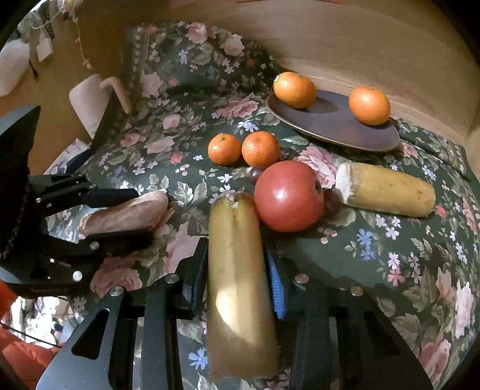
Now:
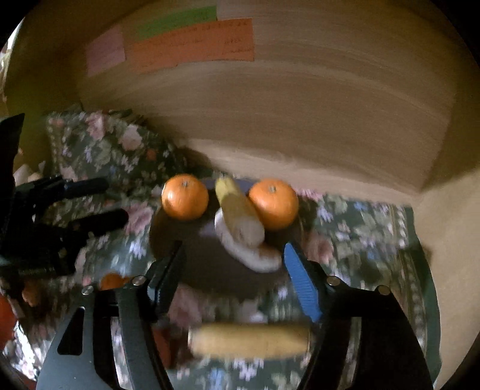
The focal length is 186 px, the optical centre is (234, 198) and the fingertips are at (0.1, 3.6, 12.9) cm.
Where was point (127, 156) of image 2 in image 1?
[229, 59]
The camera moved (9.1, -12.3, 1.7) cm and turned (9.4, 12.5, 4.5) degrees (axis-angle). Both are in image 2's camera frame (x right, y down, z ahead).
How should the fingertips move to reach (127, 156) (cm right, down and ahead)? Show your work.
In image 1: (229, 59)
Lens distortion: too large to triangulate
Depth ~ 26.3 cm
Right of the camera ~ -17.6 cm
Down from the camera ~ -7.0 cm
From the fingertips = (right, down, depth) - fingertips = (-17.6, -7.0, 26.3) - (0.1, 3.6, 12.9) = (-17.7, -10.6, 13.4) cm
Between the fingers? no
